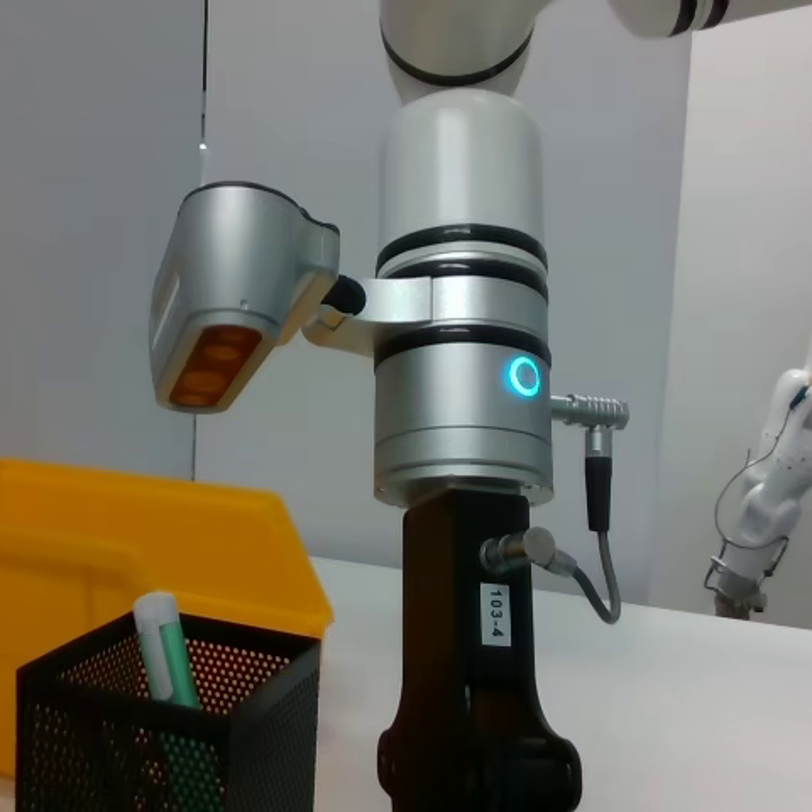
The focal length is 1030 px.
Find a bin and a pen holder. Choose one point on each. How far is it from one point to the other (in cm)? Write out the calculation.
Bin: at (22, 577), depth ≈ 44.3 cm
Pen holder: at (175, 713), depth ≈ 28.9 cm
Gap in the image plane ≈ 8.4 cm
Depth gap = 44.3 - 28.9 = 15.4 cm
Total distance = √(gap in the image plane² + depth gap²) = √(8.4² + 15.4²) = 17.5 cm
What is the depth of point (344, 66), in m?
0.869
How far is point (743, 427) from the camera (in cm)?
248.6
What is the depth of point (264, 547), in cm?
53.9
